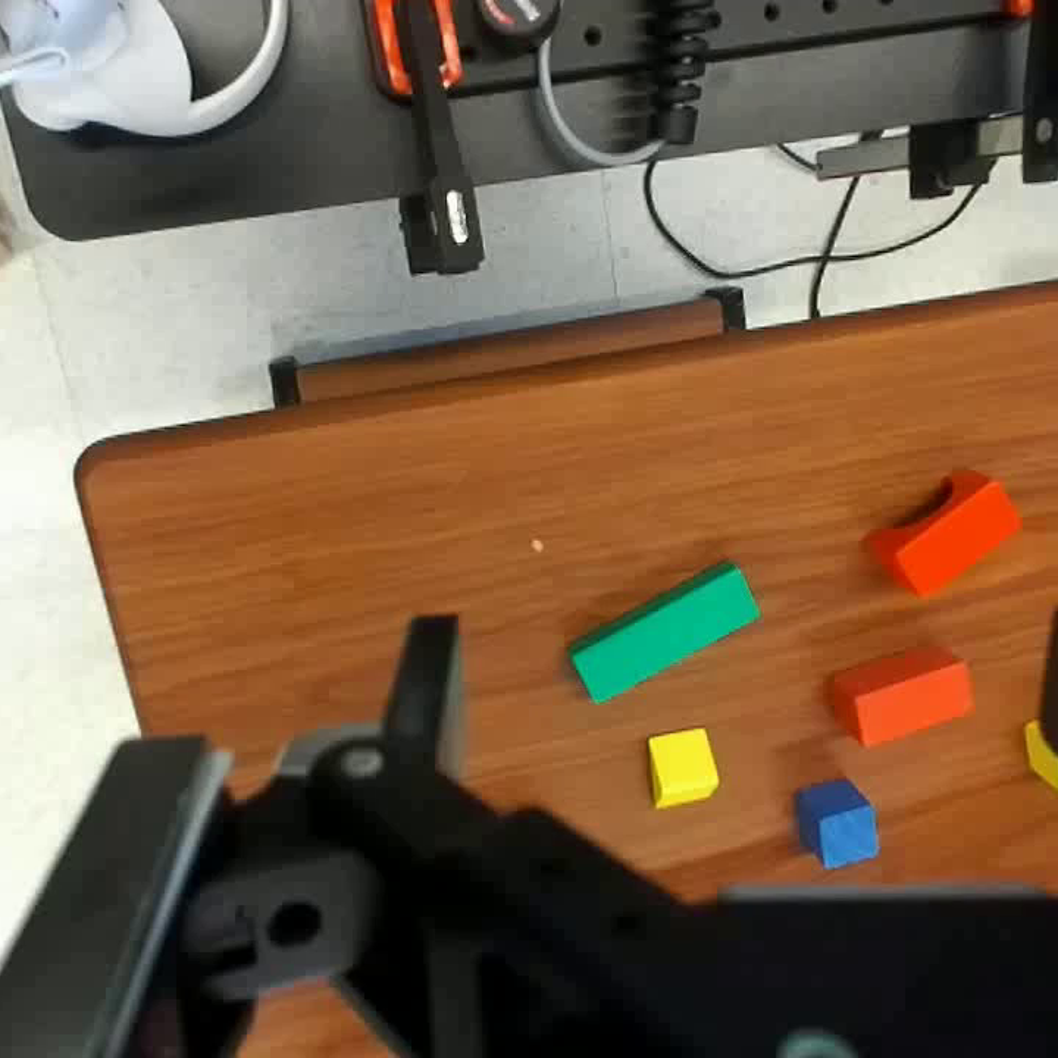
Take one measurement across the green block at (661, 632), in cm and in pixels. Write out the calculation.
Physical size: about 9.3 cm
Edges: (580, 677), (746, 586)
Size in the image = sqrt((746 - 580)^2 + (677 - 586)^2) = 189 px
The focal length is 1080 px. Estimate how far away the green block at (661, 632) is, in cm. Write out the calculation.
Distance = focal length * physical size / size in the image = 1080 * 9.3 / 189 = 53.1 cm
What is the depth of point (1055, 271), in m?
1.358
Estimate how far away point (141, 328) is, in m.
1.157
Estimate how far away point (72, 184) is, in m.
0.431
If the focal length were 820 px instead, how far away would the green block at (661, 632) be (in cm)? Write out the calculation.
Distance = focal length * physical size / size in the image = 820 * 9.3 / 189 = 40.3 cm
